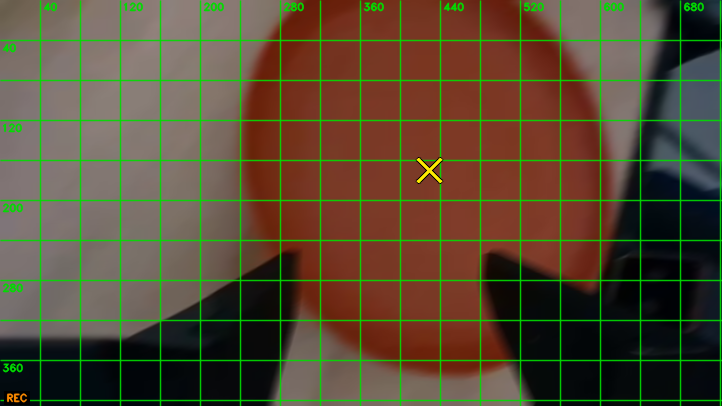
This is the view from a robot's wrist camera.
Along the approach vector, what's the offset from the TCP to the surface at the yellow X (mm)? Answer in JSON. {"estimate_mm": 88}
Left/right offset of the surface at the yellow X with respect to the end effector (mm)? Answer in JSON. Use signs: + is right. {"right_mm": 23}
